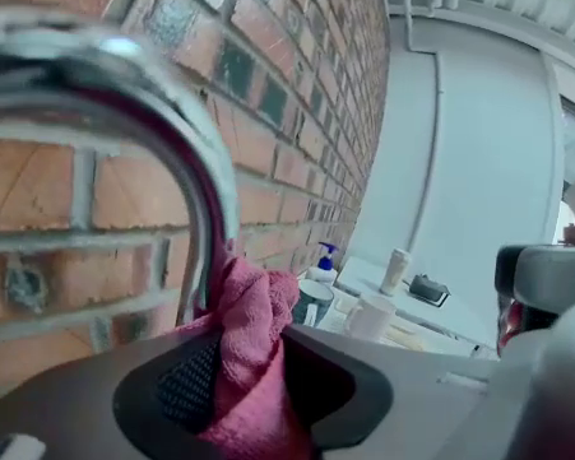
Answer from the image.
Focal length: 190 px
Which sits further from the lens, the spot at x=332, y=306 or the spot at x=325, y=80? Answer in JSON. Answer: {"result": "spot at x=332, y=306"}
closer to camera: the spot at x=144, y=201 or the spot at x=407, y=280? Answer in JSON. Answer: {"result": "spot at x=144, y=201"}
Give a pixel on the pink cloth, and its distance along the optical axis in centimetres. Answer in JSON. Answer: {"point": [246, 326], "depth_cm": 8}
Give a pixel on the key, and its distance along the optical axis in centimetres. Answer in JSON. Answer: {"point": null, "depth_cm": null}
